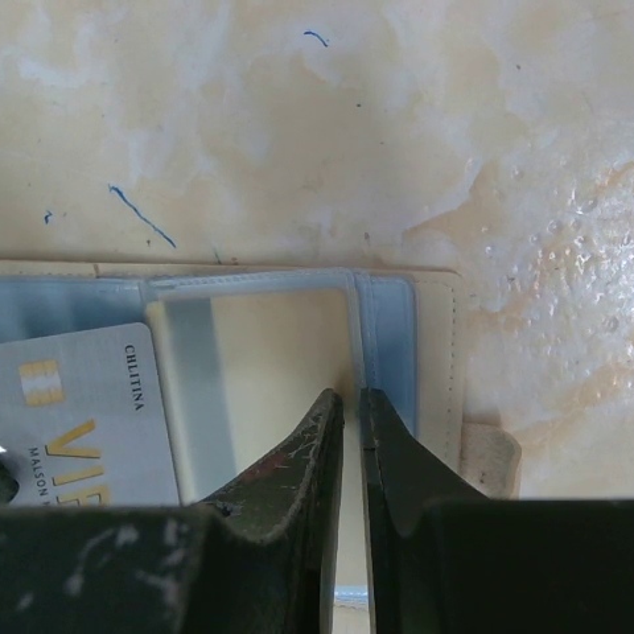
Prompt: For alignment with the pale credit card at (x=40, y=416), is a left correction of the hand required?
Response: yes

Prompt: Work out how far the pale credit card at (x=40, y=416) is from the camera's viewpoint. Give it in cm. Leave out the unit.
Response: 14.4

